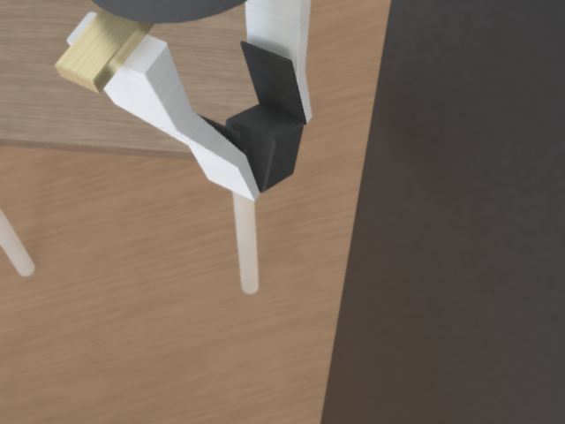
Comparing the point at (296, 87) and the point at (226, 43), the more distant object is the point at (226, 43).
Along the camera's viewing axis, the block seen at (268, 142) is 34.4 centimetres out.
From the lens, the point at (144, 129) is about 107.9 centimetres away.
